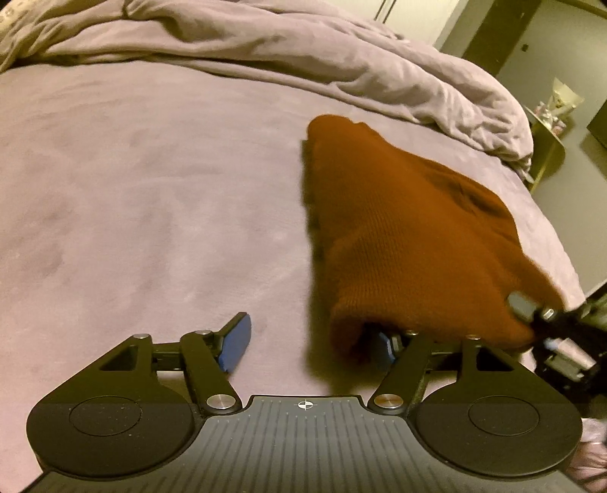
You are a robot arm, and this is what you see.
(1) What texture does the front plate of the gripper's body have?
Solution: Straight parallel ridges
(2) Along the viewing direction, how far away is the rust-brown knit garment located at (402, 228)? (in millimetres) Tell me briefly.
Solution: Maybe 147 millimeters.
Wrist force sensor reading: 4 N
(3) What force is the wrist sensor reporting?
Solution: 4 N
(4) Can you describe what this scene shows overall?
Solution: A dark two-fingered gripper is working over a bed with pale mauve bedding. A folded rust-brown piece of clothing lies on the bed, and another dark mechanical device reaches in from the right. Part of a room with grey walls is visible behind the bed.
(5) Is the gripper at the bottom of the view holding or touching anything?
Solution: Its right finger is at the near edge of the folded brown garment, partly covered by the fabric.
